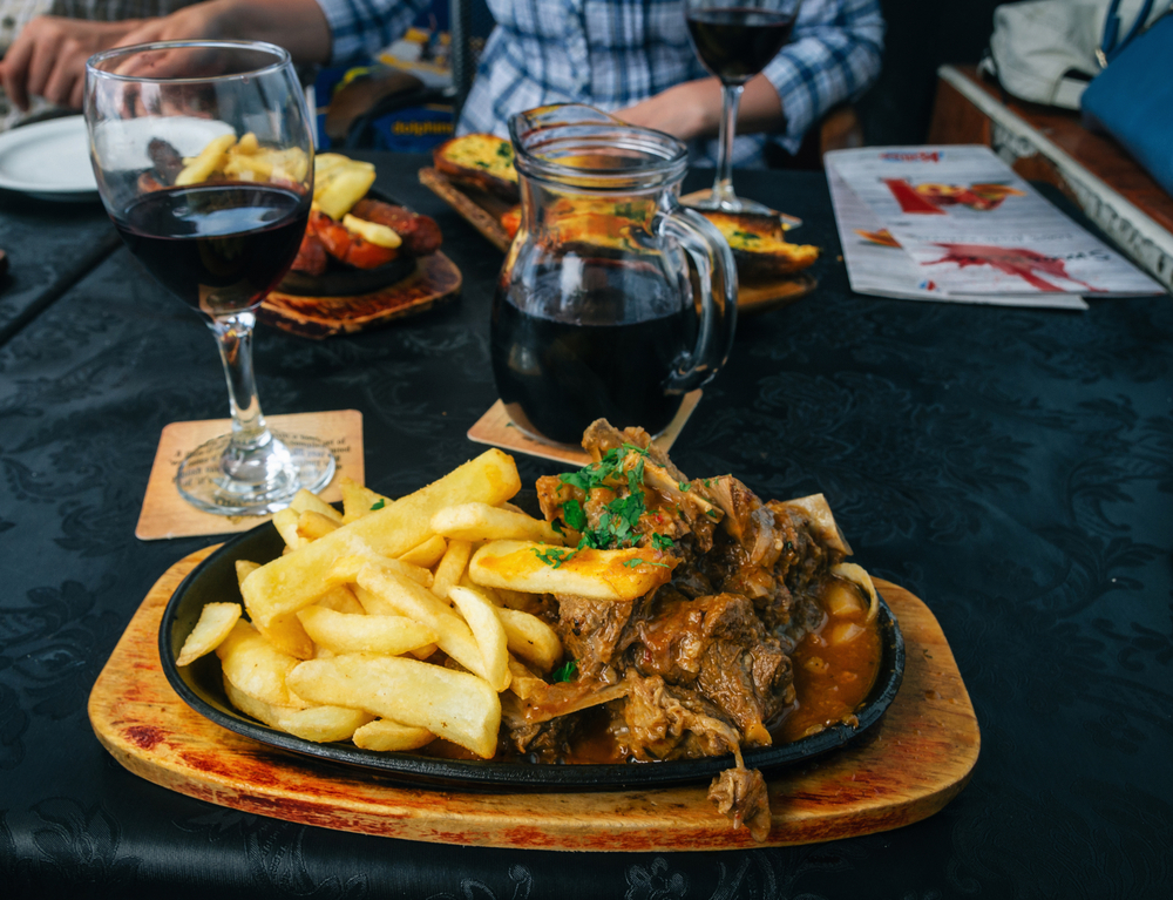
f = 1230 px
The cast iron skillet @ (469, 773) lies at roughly 14.9 inches from the camera.
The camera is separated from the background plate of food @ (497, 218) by 32.3 inches.
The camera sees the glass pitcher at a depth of 21.3 inches.
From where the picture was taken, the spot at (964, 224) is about 34.5 inches away.
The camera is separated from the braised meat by 16.1 inches.
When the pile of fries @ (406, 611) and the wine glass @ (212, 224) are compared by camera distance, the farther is the wine glass.
